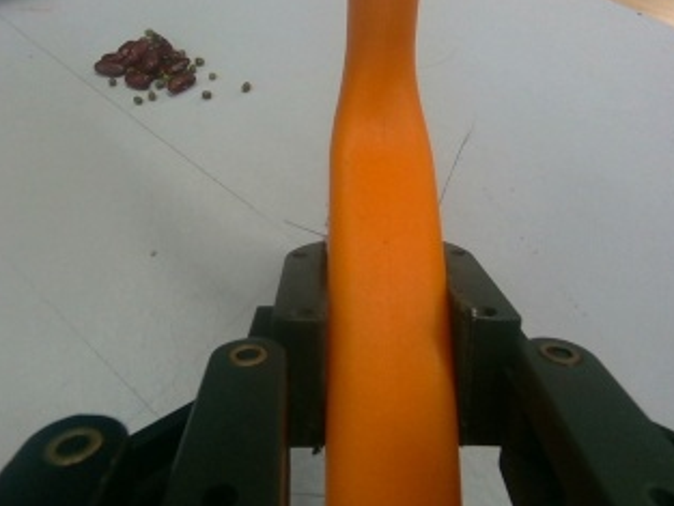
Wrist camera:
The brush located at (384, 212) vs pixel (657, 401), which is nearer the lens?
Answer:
brush located at (384, 212)
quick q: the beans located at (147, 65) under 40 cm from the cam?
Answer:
Yes
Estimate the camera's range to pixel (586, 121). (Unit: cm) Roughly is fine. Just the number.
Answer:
27
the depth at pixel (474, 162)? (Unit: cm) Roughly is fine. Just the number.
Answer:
25
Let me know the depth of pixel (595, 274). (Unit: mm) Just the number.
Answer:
220
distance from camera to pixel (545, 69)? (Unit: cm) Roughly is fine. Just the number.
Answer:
29
